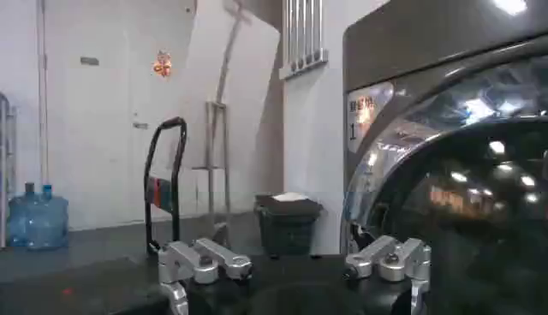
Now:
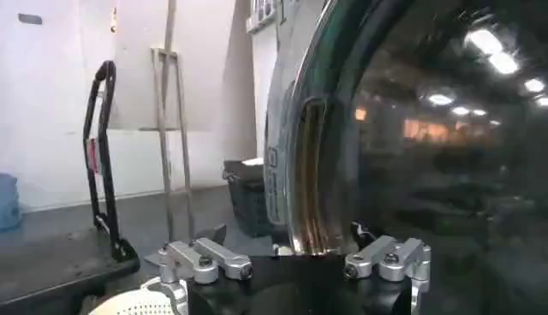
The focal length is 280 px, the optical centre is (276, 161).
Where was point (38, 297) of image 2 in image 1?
[122, 313]
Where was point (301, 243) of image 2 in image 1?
hidden
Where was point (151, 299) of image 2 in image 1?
out of view
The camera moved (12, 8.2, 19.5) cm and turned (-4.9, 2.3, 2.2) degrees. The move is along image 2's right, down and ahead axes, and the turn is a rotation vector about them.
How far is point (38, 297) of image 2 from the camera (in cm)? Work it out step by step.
In image 1: (122, 313)
Lens distortion: small
Without the rotation = (122, 313) rotated by (4.9, -2.3, -2.2) degrees = (119, 292)
Disparity in x = 119 − 38 = 81 px
Pixels from centre = 119 − 276 = -157 px
Depth = (focal length × move right − pixels from centre × move ahead) ÷ disparity = (280 × 12 − (-157) × 19.5) ÷ 81 = (3360 − (-3061.5)) ÷ 81 = 6421.5 ÷ 81 = 79.3 cm
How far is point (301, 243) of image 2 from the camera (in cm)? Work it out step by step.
In image 1: hidden, so can't triangulate
Estimated depth ≈ 29.3 cm
